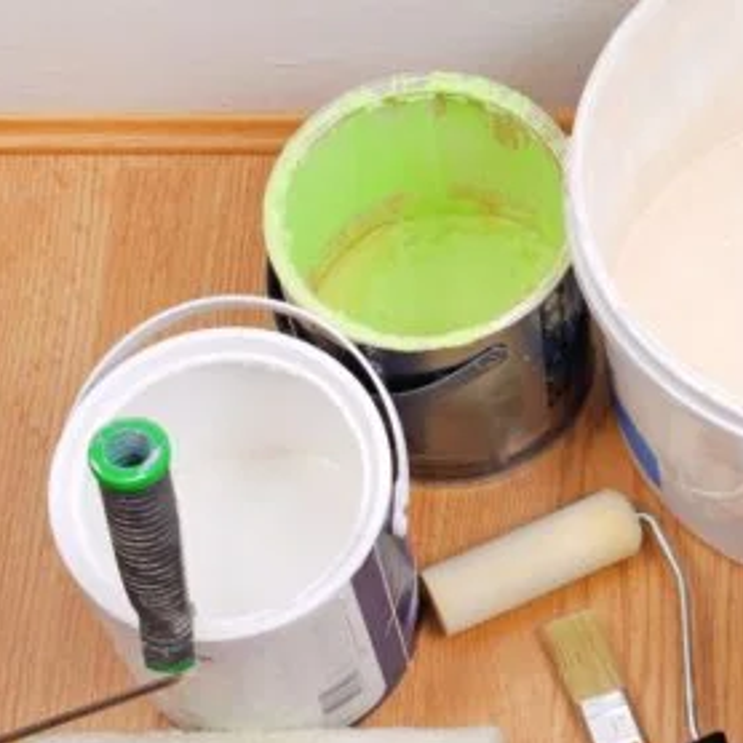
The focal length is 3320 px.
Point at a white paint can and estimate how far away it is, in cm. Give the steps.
Position in the image: (257, 517)
Edge pixels: (177, 308), (332, 725)
Size in pixels = √((332 − 177)² + (725 − 308)²) = 445 px
True size ≈ 21.8 cm
Distance from the camera = focal length × true size ÷ size in pixels = 3320 × 21.8 ÷ 445 = 162.6 cm
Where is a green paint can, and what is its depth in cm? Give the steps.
Position in the image: (436, 260)
Edge pixels: (362, 89), (522, 458)
Size in pixels = √((522 − 362)² + (458 − 89)²) = 402 px
True size ≈ 21.0 cm
Distance from the camera = focal length × true size ÷ size in pixels = 3320 × 21.0 ÷ 402 = 173.4 cm
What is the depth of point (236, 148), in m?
1.824
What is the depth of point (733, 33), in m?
1.700
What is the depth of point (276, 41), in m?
1.762
